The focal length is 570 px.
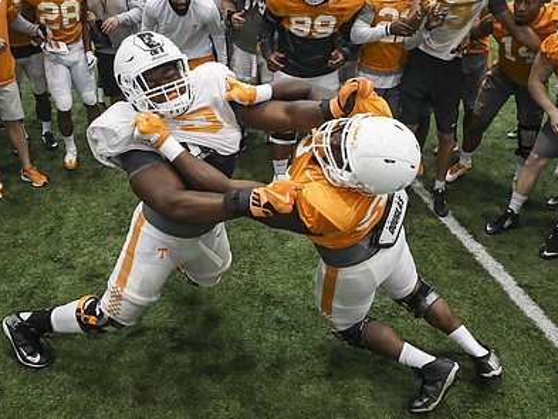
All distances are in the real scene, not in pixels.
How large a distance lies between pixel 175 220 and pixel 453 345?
7.80ft

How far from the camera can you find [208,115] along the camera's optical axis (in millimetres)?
3273

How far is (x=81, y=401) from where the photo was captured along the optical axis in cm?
365

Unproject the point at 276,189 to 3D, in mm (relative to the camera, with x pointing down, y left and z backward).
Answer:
(-89, 15, -2477)

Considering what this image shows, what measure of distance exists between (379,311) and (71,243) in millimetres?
2876

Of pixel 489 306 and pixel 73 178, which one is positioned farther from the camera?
pixel 73 178

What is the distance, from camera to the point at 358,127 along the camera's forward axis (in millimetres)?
2615

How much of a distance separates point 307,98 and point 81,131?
16.4 ft

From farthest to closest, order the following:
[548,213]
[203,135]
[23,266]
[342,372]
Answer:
[548,213] → [23,266] → [342,372] → [203,135]

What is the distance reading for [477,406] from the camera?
3.67 metres

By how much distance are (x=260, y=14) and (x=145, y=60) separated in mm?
4043

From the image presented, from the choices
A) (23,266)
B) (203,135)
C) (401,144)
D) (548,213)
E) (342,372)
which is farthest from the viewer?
(548,213)

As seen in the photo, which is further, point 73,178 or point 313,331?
point 73,178

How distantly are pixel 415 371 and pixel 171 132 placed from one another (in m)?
2.14

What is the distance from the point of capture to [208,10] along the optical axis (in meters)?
5.90

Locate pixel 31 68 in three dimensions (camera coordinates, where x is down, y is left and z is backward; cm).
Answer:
(-167, 293, -660)

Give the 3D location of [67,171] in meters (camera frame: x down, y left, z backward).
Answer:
(-0.46, 2.50, -6.60)

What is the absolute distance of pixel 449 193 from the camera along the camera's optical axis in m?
6.28

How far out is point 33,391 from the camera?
3716 mm

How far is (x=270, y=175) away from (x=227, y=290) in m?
2.22

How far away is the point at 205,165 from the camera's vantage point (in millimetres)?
2915

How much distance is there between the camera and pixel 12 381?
3787 millimetres

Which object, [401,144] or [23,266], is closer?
[401,144]
